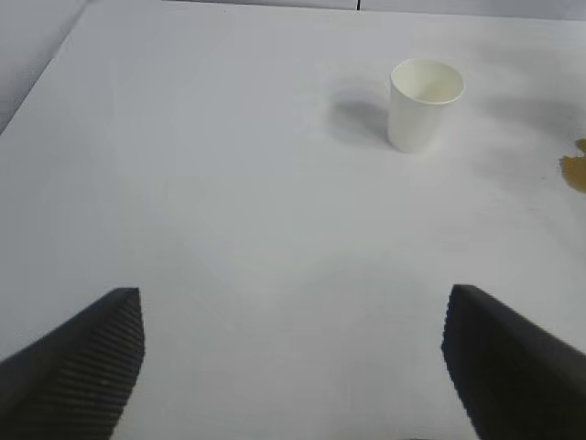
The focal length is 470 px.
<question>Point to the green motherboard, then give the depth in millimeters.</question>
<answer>No green motherboard visible.</answer>
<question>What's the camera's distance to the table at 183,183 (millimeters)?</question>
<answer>474</answer>
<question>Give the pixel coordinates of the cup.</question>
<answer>425,104</answer>
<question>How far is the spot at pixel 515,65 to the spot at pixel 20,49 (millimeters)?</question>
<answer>610</answer>
